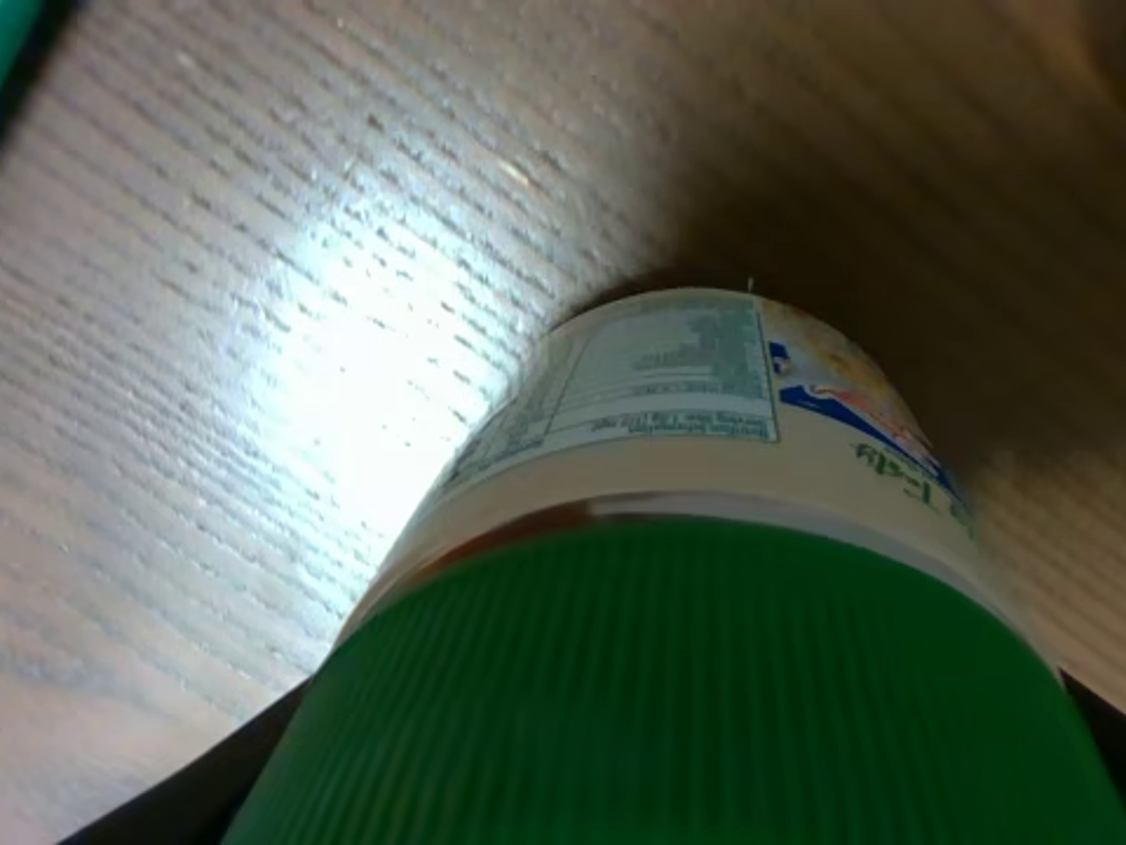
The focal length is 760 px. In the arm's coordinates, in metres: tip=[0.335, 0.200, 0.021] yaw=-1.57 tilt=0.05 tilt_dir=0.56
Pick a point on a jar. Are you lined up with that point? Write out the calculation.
Jar: at (702, 447)
Spot straight below the gripper: (676, 555)
Offset right in the image ≈ 0.003 m
Offset up in the image ≈ 0.037 m
Image right, in the arm's axes = (cos(yaw), sin(yaw)) = (cos(-1.57), sin(-1.57)) = (0.001, -1.000)
Image up, in the arm's axes = (-sin(yaw), cos(yaw)) = (1.000, 0.001)
Move = offset right × image right + offset up × image up = 0.003 × (0.001, -1.000) + 0.037 × (1.000, 0.001) = (0.037, -0.003) m
New position = tip + move = (0.335, 0.200) + (0.037, -0.003) = (0.372, 0.197) m
Length of the move = √(0.037² + (-0.003)²) = 0.037 m
Lined up (within 0.02 m)? 0.037 ≥ 0.02, so no
